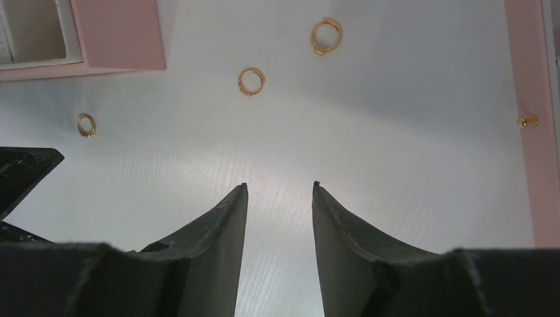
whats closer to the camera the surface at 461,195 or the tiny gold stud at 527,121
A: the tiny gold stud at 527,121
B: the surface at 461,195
A
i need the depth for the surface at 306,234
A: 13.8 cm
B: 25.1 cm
B
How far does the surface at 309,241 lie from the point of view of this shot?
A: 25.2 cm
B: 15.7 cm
A
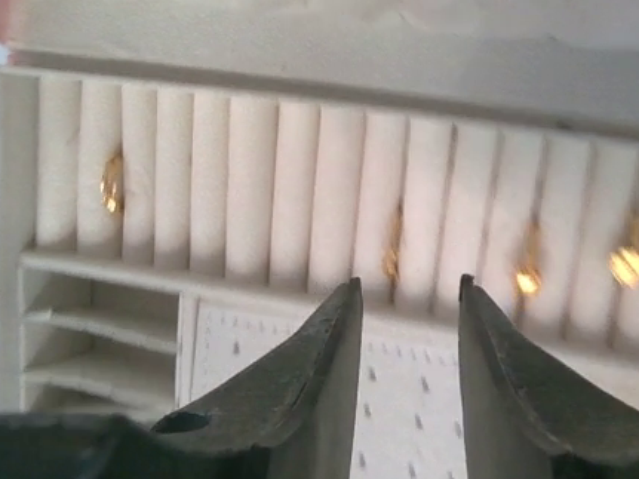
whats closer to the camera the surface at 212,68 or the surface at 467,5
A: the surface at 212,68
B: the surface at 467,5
B
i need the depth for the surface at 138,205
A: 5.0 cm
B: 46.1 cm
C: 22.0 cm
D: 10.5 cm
C
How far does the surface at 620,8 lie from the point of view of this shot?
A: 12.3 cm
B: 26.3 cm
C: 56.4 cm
A
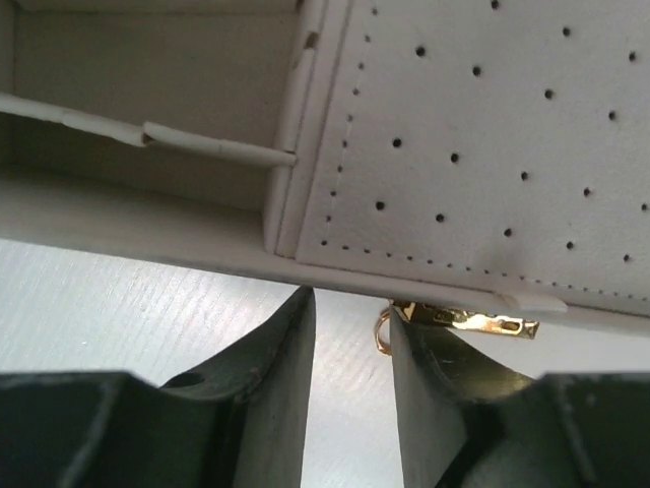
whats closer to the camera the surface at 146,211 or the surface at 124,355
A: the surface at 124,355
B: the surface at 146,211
B
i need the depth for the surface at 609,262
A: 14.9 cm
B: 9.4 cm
B
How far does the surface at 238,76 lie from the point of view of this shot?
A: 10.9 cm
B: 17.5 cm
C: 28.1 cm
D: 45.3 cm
A
